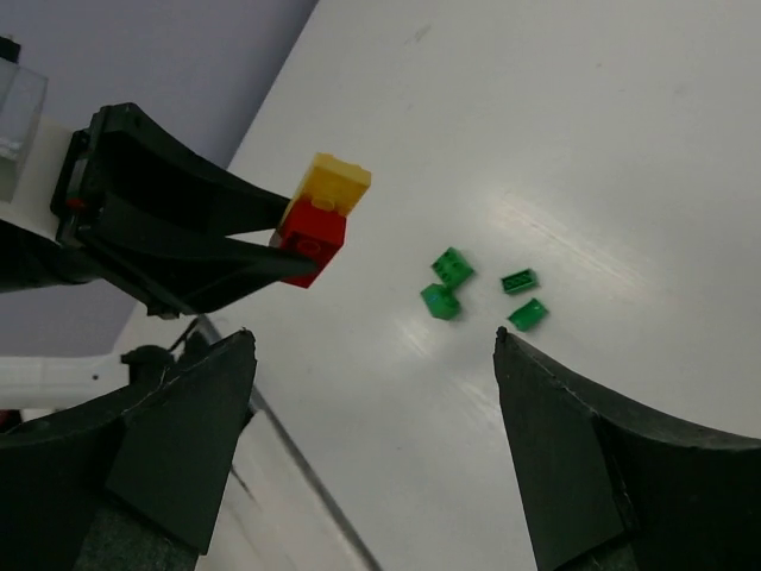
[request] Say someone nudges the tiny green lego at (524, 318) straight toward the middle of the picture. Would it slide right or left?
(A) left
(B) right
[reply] (A)
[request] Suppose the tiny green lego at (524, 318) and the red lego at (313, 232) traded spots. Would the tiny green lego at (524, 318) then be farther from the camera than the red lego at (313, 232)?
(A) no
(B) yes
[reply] (A)
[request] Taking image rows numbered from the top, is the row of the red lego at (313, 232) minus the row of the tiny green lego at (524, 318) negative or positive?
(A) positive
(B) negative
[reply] (B)
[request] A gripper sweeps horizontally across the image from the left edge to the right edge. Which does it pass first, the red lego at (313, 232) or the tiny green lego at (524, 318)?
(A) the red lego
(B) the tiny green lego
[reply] (A)
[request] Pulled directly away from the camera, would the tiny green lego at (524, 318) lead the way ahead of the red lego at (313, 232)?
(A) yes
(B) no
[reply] (A)
